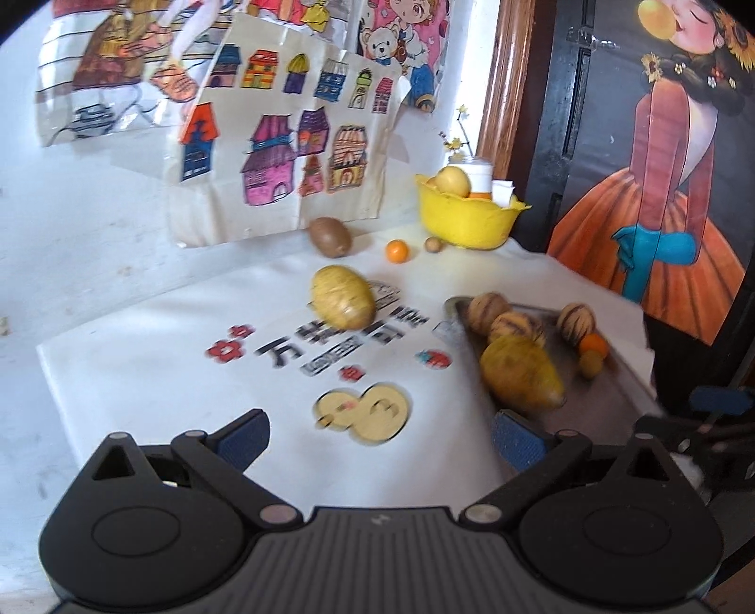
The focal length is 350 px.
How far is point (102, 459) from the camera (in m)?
0.065
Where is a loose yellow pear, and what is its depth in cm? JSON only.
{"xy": [343, 302], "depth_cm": 29.6}
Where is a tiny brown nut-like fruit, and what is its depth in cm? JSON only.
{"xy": [433, 245], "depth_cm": 55.2}
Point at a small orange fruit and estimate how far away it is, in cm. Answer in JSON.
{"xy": [398, 251], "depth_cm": 48.3}
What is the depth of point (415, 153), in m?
0.601
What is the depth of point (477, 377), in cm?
26.9
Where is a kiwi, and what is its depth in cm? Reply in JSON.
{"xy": [331, 236], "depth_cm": 45.2}
